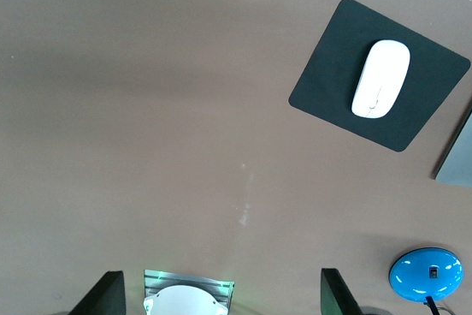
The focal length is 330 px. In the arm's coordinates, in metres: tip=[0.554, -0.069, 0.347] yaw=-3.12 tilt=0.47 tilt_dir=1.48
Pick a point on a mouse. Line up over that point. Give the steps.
Mouse: at (388, 60)
Where the gripper would land: (250, 62)
Error right in the image ≈ 0.182 m
Error up in the image ≈ 0.009 m
Image right, in the arm's axes = (cos(yaw), sin(yaw)) = (cos(-3.12), sin(-3.12)) = (-1.000, -0.022)
Image up, in the arm's axes = (-sin(yaw), cos(yaw)) = (0.022, -1.000)
Move = error right · image right + error up · image up = 0.182 · (-1.000, -0.022) + 0.009 · (0.022, -1.000) = (-0.182, -0.013) m
Target = tip + move = (0.554, -0.069) + (-0.182, -0.013) = (0.372, -0.082) m
Length of the move = √((-0.182)² + (-0.013)²) = 0.182 m
Lined up already (within 0.02 m)? 0.182 ≥ 0.02, so no
